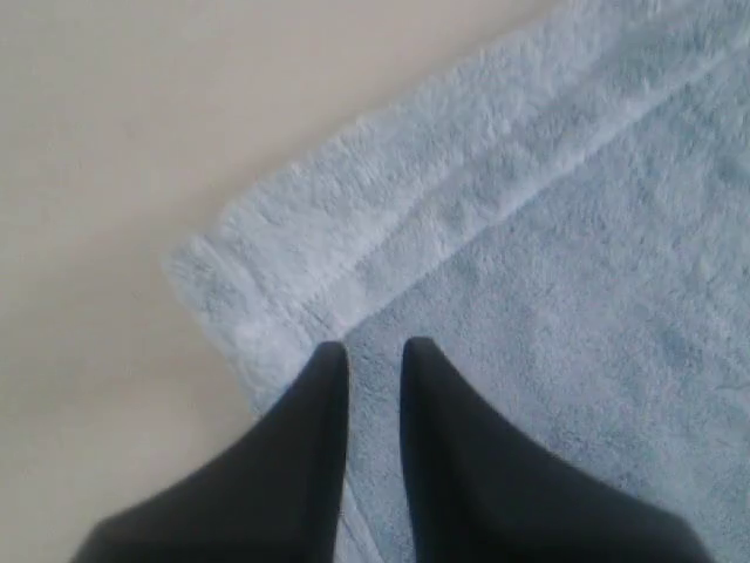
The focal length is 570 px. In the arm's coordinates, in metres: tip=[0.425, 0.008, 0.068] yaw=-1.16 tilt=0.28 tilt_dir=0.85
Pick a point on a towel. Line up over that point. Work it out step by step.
Towel: at (540, 214)
Going straight down, the gripper lands at: (405, 320)
Error right in the image ~ 0.045 m
Error up in the image ~ 0.038 m
Image right, in the arm's axes = (cos(yaw), sin(yaw)) = (cos(-1.16), sin(-1.16)) = (0.399, -0.917)
Image up, in the arm's axes = (-sin(yaw), cos(yaw)) = (0.917, 0.399)
Move = error right * image right + error up * image up = 0.045 * (0.399, -0.917) + 0.038 * (0.917, 0.399) = (0.053, -0.026) m
Target = tip + move = (0.425, 0.008) + (0.053, -0.026) = (0.478, -0.018) m
Distance to move = sqrt(0.053**2 + (-0.026)**2) = 0.059 m
Already lined up (within 0.02 m)? 0.059 >= 0.02, so no
